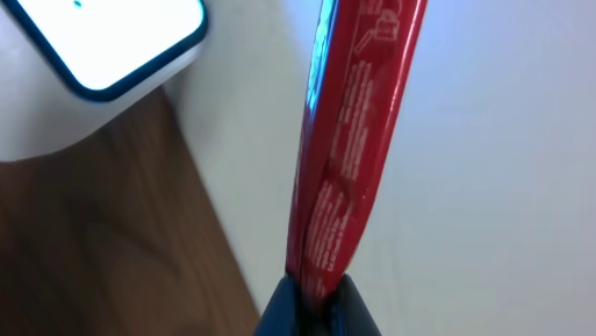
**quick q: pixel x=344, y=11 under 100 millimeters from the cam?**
Yes.

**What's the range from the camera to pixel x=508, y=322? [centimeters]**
About 29.6 centimeters.

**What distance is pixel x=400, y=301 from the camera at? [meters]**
0.328 meters.

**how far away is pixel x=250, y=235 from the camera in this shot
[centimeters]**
About 35.4 centimeters.

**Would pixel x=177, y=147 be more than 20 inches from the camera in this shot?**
No.

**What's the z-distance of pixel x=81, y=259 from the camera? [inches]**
Close to 9.2 inches.

